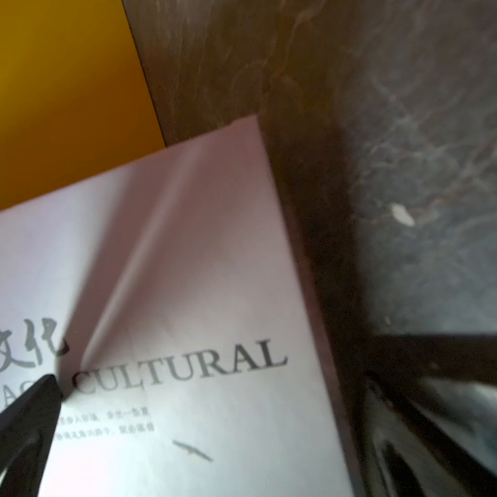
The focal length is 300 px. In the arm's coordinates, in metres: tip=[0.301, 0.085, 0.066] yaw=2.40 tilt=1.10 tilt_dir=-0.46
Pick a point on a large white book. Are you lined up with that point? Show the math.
Large white book: at (126, 285)
Where the gripper would land if lowered straight down: (200, 393)
Gap right in the picture: about -0.020 m
Gap up in the picture: about 0.034 m
Picture right, in the arm's axes = (cos(yaw), sin(yaw)) = (cos(2.40), sin(2.40)) = (-0.737, 0.675)
Picture up, in the arm's axes = (-sin(yaw), cos(yaw)) = (-0.675, -0.737)
Move = gap right * picture right + gap up * picture up = -0.020 * (-0.737, 0.675) + 0.034 * (-0.675, -0.737) = (-0.008, -0.039) m
New position = tip + move = (0.301, 0.085) + (-0.008, -0.039) = (0.293, 0.046) m
Length of the move = sqrt((-0.008)^2 + (-0.039)^2) = 0.040 m
Lined up (within 0.02 m)? 0.040 >= 0.02, so no
